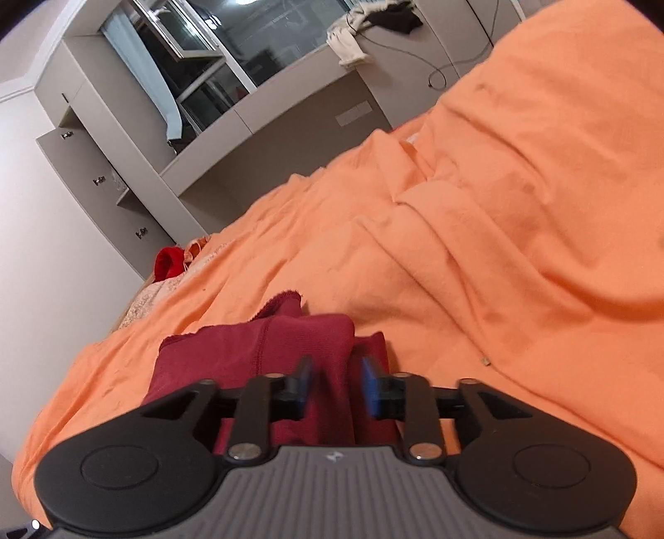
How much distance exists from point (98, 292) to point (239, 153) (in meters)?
1.401

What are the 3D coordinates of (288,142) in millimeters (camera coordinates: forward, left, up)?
(1993, 343, 1043)

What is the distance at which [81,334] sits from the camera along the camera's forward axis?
1393 mm

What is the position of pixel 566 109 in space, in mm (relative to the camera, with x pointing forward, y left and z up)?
(171, -193, 152)

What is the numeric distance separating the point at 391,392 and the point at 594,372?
0.368 ft

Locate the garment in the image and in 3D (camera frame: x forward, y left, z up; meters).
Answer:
(265,352), at (0.179, 0.043, -0.037)

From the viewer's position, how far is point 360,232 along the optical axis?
296mm

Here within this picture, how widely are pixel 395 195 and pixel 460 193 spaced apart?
121mm

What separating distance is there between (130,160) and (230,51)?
113.3 centimetres

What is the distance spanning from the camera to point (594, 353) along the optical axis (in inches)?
4.66

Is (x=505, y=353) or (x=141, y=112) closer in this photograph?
(x=505, y=353)

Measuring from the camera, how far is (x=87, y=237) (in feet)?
5.164

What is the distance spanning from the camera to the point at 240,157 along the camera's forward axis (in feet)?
6.763

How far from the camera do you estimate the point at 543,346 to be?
14.9cm

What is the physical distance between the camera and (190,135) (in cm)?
175.3

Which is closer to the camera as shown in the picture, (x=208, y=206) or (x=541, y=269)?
(x=541, y=269)

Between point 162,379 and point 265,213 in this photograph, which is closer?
point 162,379

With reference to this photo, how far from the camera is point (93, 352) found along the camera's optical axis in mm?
721
